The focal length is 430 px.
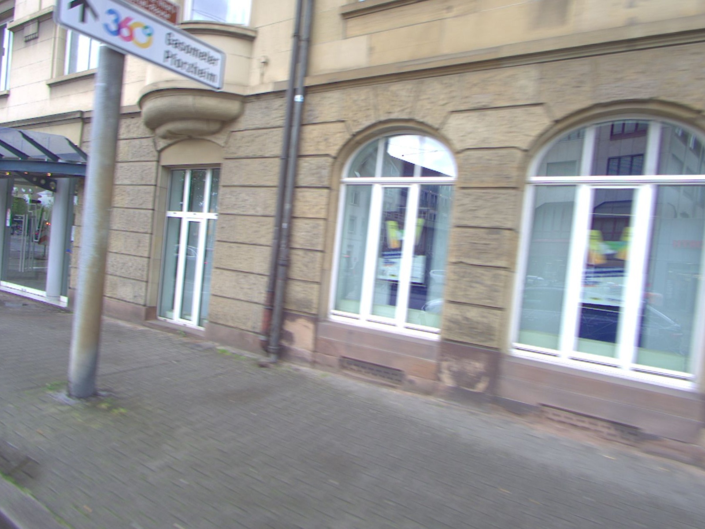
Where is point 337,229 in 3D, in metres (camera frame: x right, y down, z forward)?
(-0.20, -0.43, 5.51)

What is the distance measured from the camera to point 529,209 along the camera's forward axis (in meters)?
4.47

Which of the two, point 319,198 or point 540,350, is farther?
point 319,198

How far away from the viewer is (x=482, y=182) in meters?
4.50

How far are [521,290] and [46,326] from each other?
666 cm

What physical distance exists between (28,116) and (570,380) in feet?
37.2

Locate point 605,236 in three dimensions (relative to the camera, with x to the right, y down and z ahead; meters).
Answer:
(2.52, -0.27, 4.45)

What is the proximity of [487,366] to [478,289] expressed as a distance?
2.43 ft

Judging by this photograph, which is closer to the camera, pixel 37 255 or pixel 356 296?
pixel 356 296

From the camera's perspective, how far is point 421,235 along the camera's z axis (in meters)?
5.39

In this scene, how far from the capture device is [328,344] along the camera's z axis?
5.31 meters

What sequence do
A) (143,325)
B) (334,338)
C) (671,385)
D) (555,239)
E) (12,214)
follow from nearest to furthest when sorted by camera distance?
(671,385) < (555,239) < (334,338) < (143,325) < (12,214)

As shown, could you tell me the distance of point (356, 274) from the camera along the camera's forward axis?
232 inches

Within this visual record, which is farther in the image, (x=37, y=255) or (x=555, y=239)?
(x=37, y=255)

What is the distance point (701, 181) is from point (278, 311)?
439cm

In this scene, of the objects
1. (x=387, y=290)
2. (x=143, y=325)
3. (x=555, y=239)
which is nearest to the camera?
(x=555, y=239)

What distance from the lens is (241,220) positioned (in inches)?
239

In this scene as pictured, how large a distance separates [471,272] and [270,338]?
2717mm

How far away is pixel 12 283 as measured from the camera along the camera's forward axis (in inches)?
430

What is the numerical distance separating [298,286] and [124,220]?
3851 mm

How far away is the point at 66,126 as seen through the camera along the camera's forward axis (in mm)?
8376

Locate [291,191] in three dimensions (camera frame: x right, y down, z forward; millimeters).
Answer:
(-786, -889, 5533)

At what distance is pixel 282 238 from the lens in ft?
18.7
